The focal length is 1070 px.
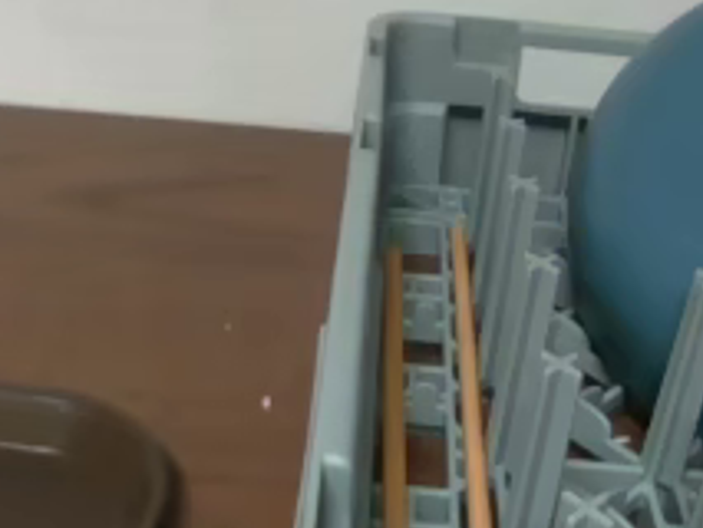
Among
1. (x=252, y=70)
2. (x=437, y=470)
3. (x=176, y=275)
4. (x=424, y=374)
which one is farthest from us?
(x=252, y=70)

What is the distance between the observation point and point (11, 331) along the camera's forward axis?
0.426 metres

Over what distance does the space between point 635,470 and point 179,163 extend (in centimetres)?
31.2

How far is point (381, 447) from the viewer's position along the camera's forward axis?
354 millimetres

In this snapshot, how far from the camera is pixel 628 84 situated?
15.59 inches

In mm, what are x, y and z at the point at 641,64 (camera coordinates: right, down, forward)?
(108, -74, 395)

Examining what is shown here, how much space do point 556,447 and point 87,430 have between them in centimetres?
16.6

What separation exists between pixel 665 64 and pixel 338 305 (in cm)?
18.3

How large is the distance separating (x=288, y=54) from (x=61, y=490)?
1.039 ft

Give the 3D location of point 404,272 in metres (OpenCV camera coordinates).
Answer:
(0.024, 0.004, 0.473)

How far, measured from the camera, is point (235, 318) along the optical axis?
44.7 centimetres

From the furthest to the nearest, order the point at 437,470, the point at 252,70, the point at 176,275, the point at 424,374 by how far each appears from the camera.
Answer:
the point at 252,70 → the point at 176,275 → the point at 424,374 → the point at 437,470

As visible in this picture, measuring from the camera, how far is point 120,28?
0.595m

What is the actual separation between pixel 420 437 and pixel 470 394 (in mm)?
23

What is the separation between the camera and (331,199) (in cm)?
54.9

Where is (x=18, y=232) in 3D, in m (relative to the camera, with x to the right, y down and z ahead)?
(-0.151, -0.014, 0.495)

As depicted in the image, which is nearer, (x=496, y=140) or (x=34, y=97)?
(x=496, y=140)

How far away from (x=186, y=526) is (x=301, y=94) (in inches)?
12.72

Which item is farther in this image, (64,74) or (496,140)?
(64,74)

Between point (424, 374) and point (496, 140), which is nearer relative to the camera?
point (424, 374)

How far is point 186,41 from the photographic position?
1.958 ft

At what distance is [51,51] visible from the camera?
603 mm

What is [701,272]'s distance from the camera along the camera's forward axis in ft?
1.034
